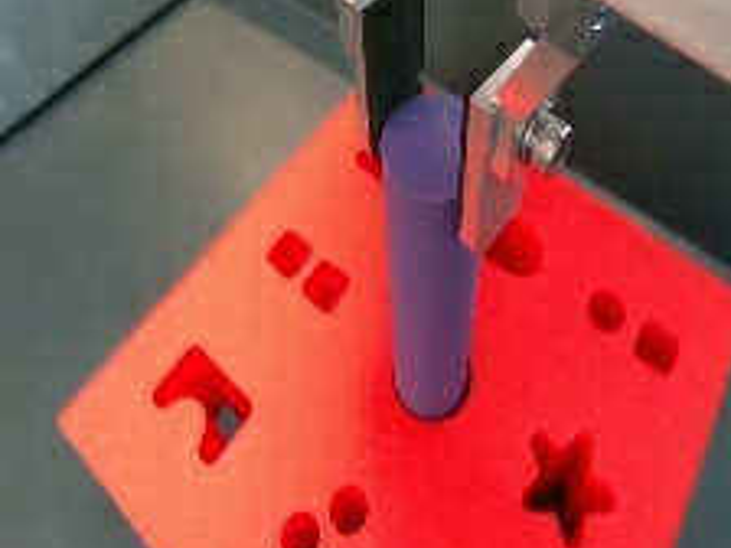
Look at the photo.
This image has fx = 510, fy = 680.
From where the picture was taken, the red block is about 21.4 centimeters away.
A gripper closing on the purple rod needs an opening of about 2.7 centimeters.
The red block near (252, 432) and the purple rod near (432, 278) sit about 10.3 centimeters from each other.
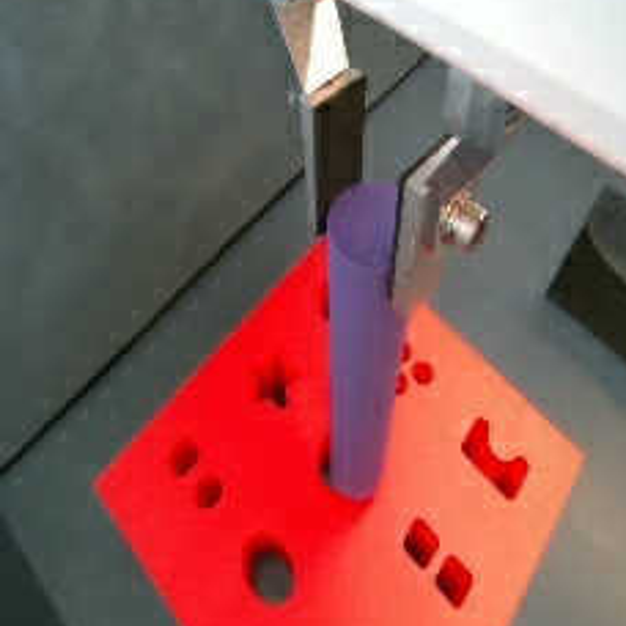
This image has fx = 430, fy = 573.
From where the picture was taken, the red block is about 25.4 centimeters away.
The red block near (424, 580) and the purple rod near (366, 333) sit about 14.4 centimeters from each other.
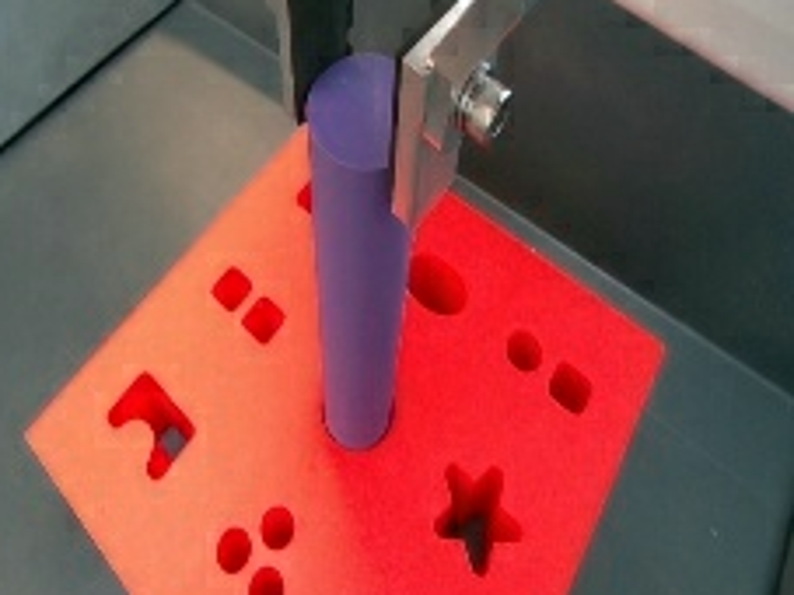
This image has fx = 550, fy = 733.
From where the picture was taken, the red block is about 23.3 centimeters away.
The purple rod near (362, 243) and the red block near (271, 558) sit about 13.0 centimeters from each other.
